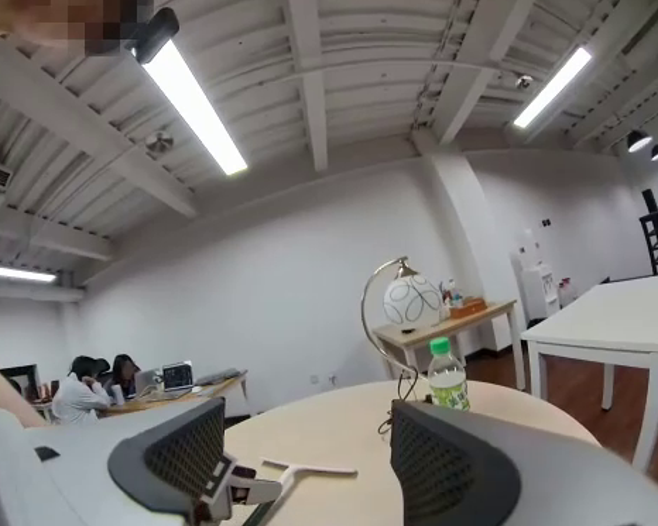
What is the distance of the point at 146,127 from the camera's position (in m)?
1.341

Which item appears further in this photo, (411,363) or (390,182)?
(390,182)

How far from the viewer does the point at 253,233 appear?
2.455 m

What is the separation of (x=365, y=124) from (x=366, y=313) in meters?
2.256

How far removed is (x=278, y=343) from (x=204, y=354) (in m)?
0.966

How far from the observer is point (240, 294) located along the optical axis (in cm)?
230.8

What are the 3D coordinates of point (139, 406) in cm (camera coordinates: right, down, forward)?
(-127.4, 94.5, 90.6)

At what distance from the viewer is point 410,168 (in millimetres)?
2711

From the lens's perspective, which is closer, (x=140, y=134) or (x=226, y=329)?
(x=140, y=134)

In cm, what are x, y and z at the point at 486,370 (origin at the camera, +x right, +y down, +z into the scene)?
(169.1, 106.5, 182.8)

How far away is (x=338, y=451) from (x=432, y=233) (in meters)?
2.614

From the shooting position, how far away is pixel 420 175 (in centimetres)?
269.7

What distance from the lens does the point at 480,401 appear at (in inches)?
17.79

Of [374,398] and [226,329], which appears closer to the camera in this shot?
[374,398]

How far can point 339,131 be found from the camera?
2445mm

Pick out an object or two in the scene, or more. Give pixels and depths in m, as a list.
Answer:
- squeegee [291,470]: 0.348 m

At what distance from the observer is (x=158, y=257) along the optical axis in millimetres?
2360

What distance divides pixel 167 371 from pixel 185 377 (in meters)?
0.189
